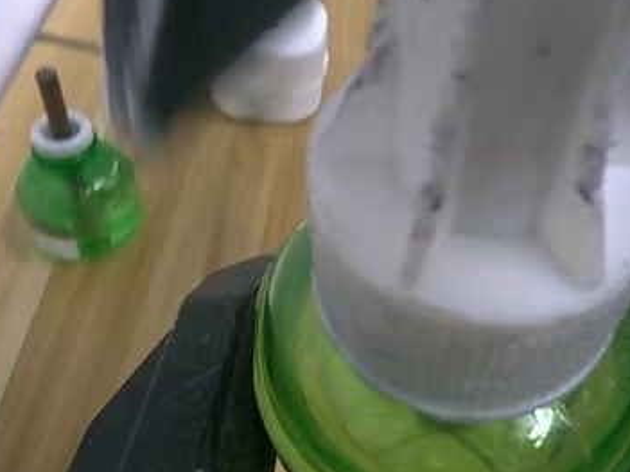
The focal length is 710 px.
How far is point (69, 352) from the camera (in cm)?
26.2
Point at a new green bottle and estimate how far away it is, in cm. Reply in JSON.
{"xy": [453, 417], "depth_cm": 6.1}
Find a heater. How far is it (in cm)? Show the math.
Position in the image: (273, 78)
Edge pixels: (241, 119), (328, 33)
Size in the image = √((328 - 241)² + (119 - 33)²) = 122 px
Physical size ≈ 6.0 cm
Distance from the camera = focal length × physical size / size in the image = 710 × 6.0 / 122 = 34.9 cm
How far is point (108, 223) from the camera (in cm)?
27.9
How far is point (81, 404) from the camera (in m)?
0.249
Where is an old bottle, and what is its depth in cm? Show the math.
Position in the image: (78, 196)
Edge pixels: (20, 207), (103, 138)
Size in the image = √((103 - 20)² + (207 - 138)²) = 108 px
Physical size ≈ 4.2 cm
Distance from the camera = focal length × physical size / size in the image = 710 × 4.2 / 108 = 27.6 cm
